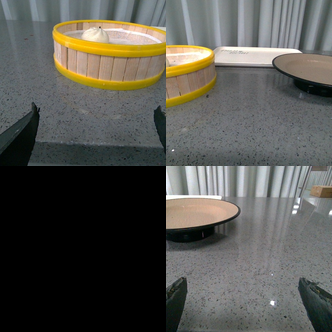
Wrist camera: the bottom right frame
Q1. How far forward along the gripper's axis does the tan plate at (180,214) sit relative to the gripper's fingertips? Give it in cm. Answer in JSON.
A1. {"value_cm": 25.3}

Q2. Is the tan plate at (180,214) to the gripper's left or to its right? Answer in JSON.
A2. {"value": "left"}

